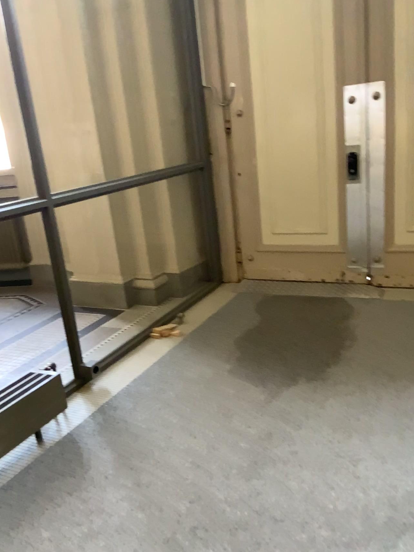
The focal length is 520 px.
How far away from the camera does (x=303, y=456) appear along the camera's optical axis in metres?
2.28

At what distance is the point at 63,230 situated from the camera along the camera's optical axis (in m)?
4.64

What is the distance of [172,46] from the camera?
4.40m

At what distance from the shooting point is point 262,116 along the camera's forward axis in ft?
14.2

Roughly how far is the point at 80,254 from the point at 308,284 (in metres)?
2.04

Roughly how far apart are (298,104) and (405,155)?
93 cm

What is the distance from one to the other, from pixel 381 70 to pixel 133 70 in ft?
6.26

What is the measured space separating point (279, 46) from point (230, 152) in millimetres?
938

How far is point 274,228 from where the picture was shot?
4604 millimetres

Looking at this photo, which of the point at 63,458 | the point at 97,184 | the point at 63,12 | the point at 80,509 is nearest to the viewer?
the point at 80,509

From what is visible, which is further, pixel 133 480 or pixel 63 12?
pixel 63 12

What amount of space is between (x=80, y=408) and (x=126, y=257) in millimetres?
1806

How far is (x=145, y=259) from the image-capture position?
4.59m

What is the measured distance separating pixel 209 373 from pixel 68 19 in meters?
2.96

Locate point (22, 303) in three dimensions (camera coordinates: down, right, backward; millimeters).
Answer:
(263, -1761, -4912)

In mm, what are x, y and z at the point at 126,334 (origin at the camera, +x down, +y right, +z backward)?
(450, -613, -3920)

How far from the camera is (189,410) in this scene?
2.76 metres

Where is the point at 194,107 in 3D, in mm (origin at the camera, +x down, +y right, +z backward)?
(-1492, -110, -4584)

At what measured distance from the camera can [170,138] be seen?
454 cm

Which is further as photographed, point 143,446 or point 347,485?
point 143,446

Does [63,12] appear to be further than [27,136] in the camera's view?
Yes

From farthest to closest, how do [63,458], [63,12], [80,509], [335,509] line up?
[63,12]
[63,458]
[80,509]
[335,509]

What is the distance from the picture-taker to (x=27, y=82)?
8.99ft
